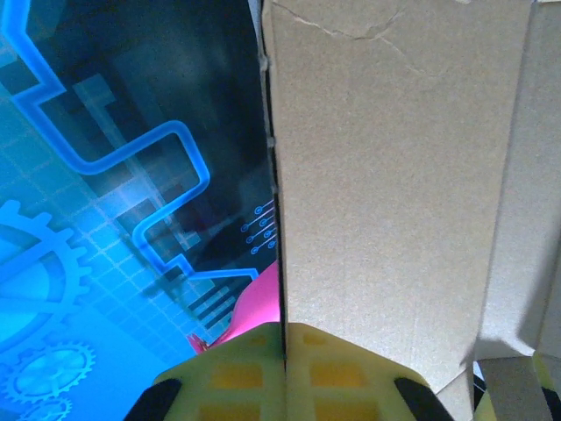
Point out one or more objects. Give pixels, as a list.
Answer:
- paper box (386, 174)

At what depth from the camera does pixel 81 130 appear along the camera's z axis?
1.301ft

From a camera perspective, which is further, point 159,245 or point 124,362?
point 124,362

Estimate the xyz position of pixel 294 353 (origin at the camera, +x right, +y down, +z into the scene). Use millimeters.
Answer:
(3, 30, 73)

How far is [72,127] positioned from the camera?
0.389m

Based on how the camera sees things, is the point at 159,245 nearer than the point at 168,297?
Yes

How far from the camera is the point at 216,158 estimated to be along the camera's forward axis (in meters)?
0.534

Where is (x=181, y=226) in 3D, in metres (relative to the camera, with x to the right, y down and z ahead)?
(-0.164, 0.021, 0.560)

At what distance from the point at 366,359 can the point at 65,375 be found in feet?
2.189

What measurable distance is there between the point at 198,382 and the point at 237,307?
0.440 meters

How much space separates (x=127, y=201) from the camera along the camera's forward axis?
1.570ft

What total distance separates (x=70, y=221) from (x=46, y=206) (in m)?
0.036

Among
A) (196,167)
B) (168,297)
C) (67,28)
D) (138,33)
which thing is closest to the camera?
(67,28)

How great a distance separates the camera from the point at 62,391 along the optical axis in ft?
1.896

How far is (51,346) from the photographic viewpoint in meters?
0.521

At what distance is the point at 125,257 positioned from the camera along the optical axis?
1.718ft

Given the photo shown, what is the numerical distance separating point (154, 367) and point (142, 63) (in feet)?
1.908

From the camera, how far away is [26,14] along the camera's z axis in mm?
319
